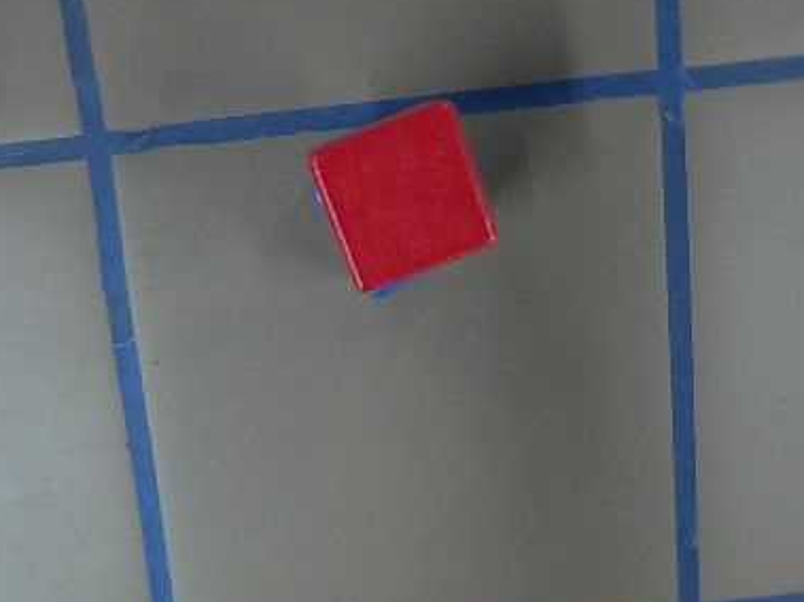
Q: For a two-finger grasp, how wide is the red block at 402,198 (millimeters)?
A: 49 mm
